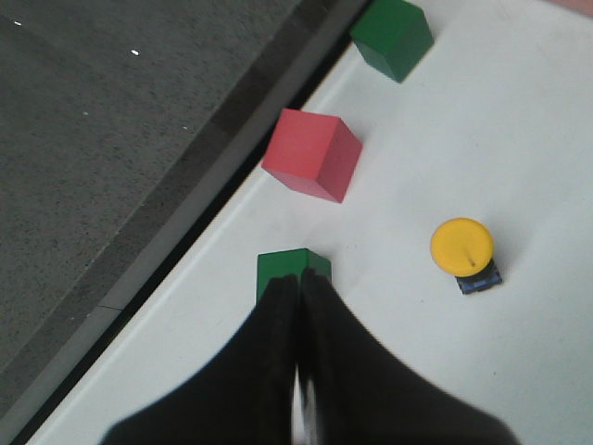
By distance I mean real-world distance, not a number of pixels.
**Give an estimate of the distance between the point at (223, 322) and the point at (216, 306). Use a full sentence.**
The vector from the point at (223, 322) to the point at (216, 306) has a length of 1.9cm.

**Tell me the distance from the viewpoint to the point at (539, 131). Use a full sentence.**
From the viewpoint of this photo, the point at (539, 131) is 35.9cm away.

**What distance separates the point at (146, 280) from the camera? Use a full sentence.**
Relative to the camera, the point at (146, 280) sits at a depth of 49.9cm.

